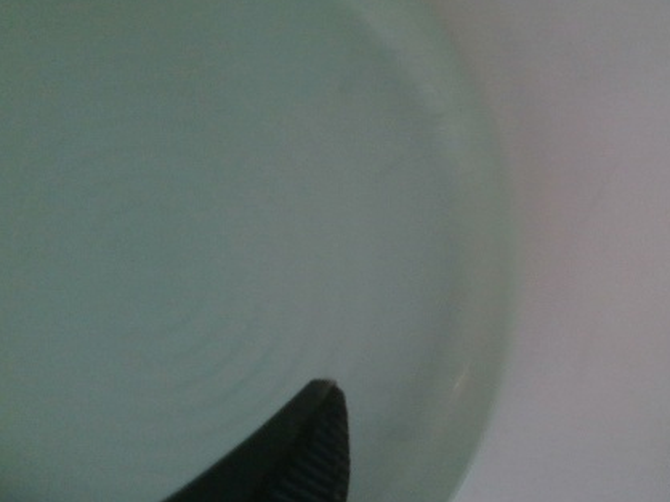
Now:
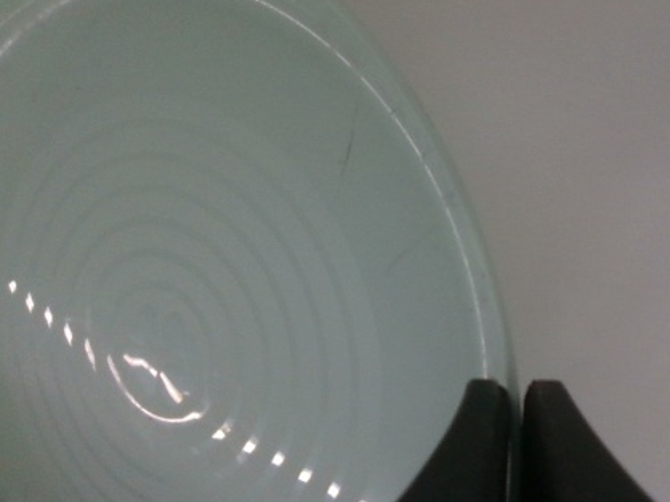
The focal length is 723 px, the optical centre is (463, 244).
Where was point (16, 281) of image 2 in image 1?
out of view
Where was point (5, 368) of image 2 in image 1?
out of view
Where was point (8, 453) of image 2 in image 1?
out of view
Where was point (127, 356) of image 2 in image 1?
out of view
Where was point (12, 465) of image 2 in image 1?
out of view
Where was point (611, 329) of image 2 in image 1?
out of view
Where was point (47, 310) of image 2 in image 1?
out of view
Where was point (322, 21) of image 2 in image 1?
out of view
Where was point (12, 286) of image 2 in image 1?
out of view
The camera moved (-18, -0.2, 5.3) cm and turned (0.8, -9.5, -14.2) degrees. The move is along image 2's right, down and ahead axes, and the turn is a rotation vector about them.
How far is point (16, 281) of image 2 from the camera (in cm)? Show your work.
Same point in image 1: out of view, so can't triangulate
Depth by eye ≈ 17.9 cm
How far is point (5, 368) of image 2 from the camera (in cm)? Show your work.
Same point in image 1: out of view, so can't triangulate
Depth by eye ≈ 18.1 cm
